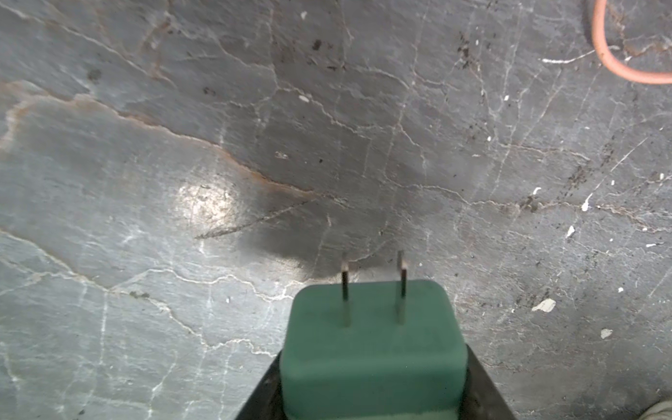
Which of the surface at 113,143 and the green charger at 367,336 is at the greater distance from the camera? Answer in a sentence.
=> Looking at the surface at 113,143 and the green charger at 367,336, the one further back is the surface at 113,143.
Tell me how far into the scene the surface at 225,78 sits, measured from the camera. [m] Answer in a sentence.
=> The surface at 225,78 sits 0.099 m from the camera.
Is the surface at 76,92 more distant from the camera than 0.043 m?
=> Yes
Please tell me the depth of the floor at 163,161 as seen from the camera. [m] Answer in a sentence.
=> The camera is separated from the floor at 163,161 by 0.107 m.
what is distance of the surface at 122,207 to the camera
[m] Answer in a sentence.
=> Looking through the camera, the surface at 122,207 is about 0.111 m away.
